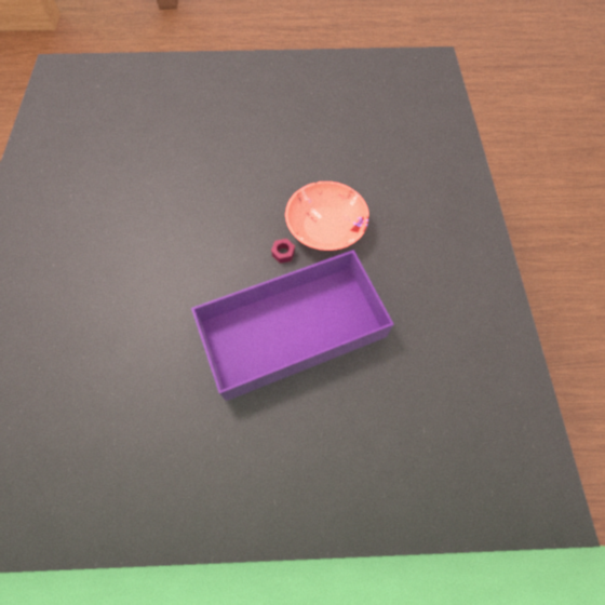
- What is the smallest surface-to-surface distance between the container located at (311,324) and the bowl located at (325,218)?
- 2 cm
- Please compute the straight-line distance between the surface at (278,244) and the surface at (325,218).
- 11 cm
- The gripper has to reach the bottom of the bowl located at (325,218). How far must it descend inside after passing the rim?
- 3 cm
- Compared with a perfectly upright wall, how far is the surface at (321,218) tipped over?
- 90°
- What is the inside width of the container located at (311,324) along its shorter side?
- 14 cm
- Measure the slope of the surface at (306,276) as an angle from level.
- 90°
